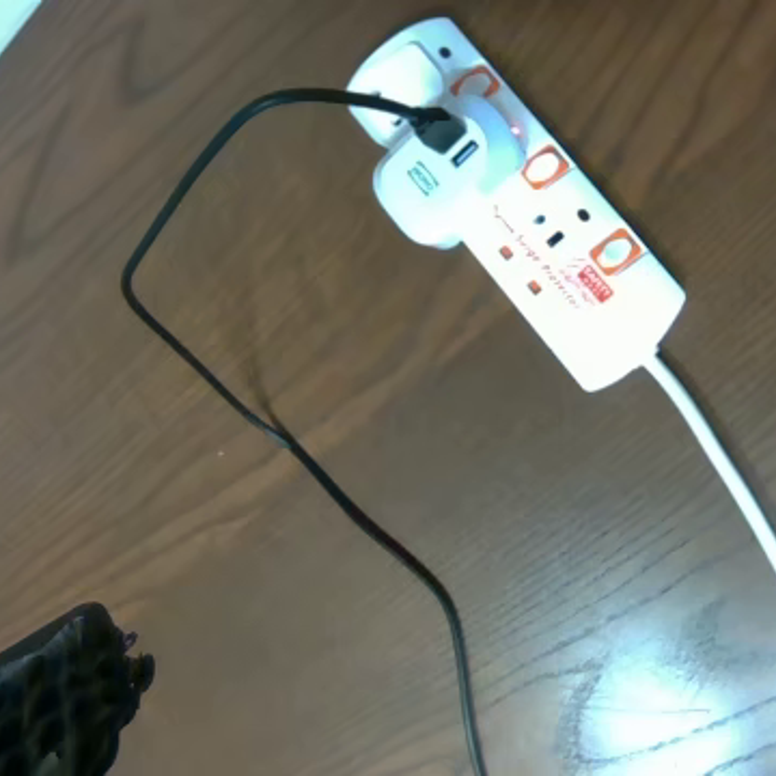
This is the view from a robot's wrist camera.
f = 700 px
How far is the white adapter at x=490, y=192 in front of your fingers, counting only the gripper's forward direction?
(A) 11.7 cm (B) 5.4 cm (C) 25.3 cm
C
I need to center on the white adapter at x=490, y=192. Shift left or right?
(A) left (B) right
B
